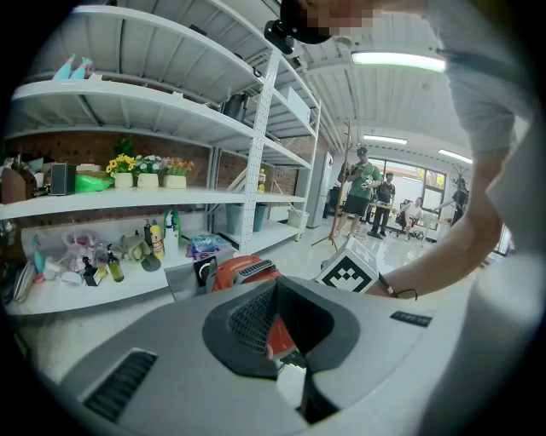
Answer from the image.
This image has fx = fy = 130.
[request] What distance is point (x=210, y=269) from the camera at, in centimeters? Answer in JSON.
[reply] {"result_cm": 37.3}
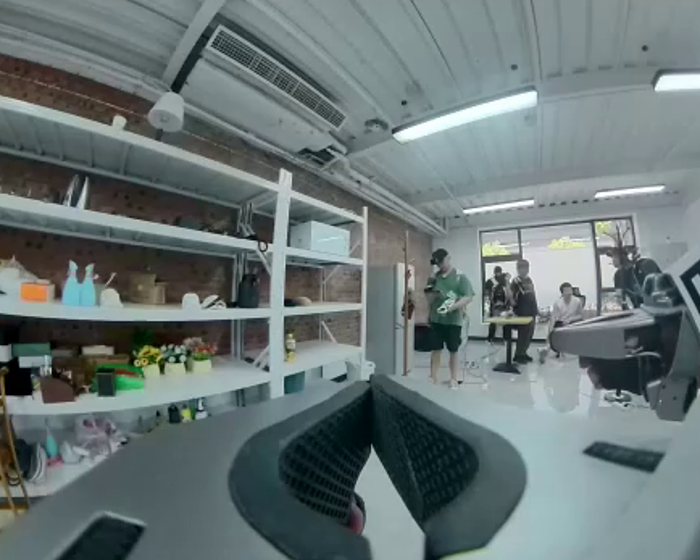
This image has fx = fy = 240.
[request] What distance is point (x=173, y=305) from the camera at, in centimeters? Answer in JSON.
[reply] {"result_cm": 127.2}
